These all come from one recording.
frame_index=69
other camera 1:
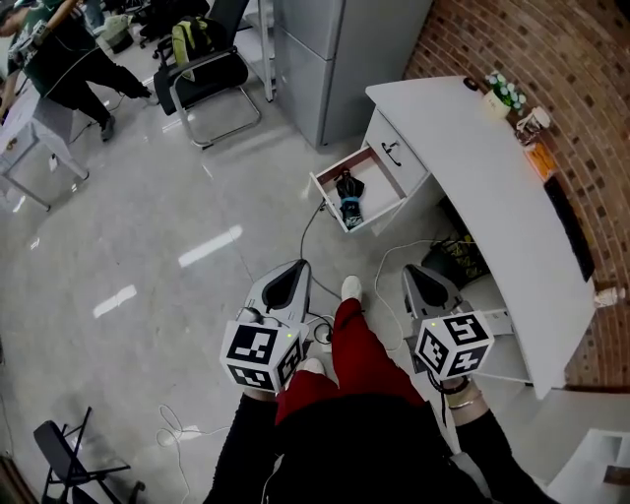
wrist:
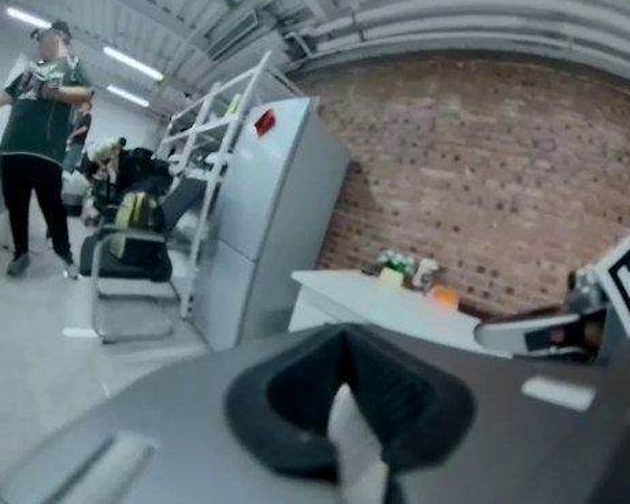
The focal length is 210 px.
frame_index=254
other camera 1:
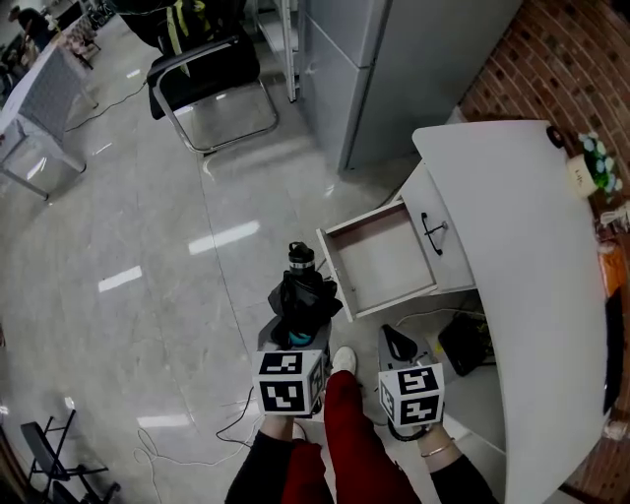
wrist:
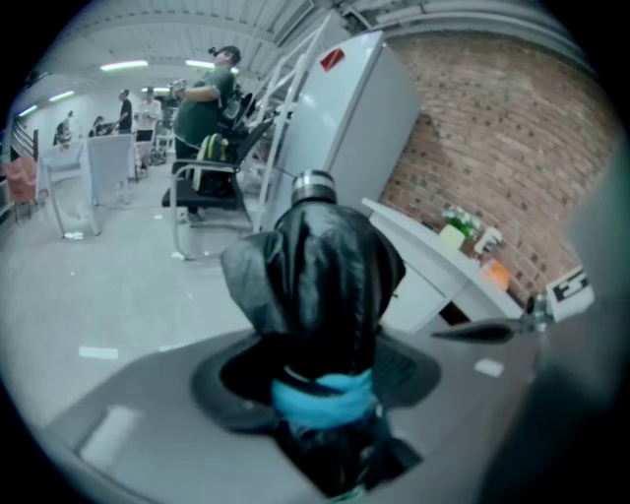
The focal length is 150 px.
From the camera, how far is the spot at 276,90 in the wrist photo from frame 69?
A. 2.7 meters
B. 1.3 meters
B.
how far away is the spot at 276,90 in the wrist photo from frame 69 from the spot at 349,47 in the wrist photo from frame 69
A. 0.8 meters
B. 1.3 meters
A.
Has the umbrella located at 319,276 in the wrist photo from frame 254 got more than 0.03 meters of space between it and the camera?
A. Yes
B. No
A.
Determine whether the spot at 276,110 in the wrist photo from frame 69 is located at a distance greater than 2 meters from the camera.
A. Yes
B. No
B.
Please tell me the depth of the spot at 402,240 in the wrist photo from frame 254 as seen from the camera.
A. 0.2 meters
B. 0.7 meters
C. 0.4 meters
C.
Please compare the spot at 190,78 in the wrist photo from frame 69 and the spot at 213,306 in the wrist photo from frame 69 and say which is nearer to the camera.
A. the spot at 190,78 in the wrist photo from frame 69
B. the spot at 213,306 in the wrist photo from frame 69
B.
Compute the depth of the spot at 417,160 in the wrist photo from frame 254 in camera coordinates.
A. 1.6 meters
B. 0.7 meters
B.
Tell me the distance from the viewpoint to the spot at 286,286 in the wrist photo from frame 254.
0.1 meters
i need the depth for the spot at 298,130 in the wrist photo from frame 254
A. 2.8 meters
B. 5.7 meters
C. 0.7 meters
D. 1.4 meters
C.
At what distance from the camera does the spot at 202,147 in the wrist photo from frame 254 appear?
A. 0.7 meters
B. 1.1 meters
A.
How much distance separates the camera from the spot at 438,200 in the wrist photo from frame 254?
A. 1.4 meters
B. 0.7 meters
B.
